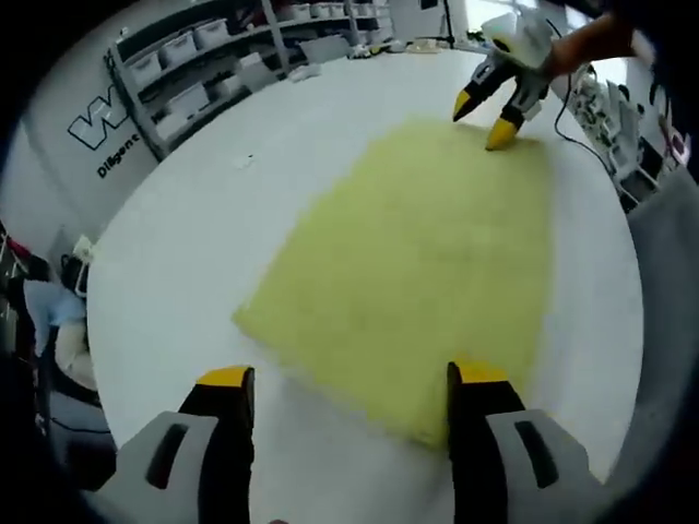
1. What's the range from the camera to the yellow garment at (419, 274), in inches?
approximately 6.5 inches
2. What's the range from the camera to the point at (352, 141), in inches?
approximately 11.7 inches
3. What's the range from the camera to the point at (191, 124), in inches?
approximately 50.6 inches
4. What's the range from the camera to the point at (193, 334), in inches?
approximately 6.8 inches
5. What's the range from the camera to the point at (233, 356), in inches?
approximately 6.2 inches
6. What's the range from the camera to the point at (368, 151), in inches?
approximately 10.5 inches
